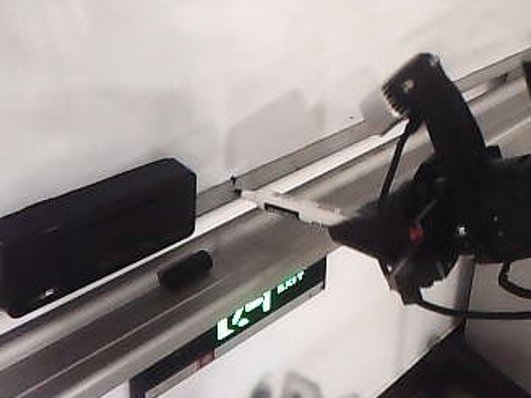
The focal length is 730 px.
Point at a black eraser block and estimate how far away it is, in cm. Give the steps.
Location: (64, 242)
Edge pixels: (72, 192), (107, 274)
Span in the image = sqrt((107 - 72)**2 + (274 - 192)**2) = 89 px
True span ~ 5.3 cm
Depth = focal length * true span / span in the image = 730 * 5.3 / 89 = 43.5 cm
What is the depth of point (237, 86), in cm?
50.2
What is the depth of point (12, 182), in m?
0.40
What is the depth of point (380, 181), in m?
0.62
